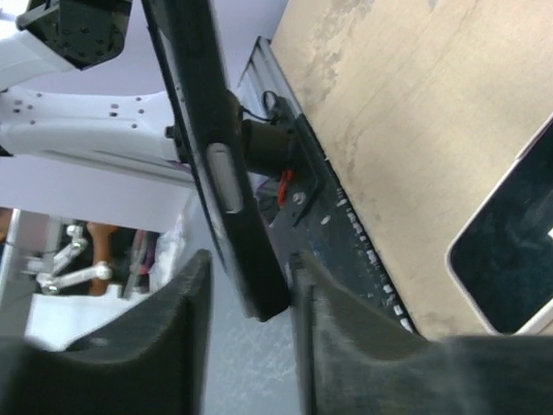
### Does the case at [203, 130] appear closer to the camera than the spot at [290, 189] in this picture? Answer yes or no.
Yes.

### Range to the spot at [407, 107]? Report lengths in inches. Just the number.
15.1

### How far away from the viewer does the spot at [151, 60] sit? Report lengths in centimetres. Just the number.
72.7

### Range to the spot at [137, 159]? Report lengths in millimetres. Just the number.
844

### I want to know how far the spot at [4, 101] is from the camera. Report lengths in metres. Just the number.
0.463

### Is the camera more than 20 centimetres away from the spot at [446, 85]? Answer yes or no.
Yes.

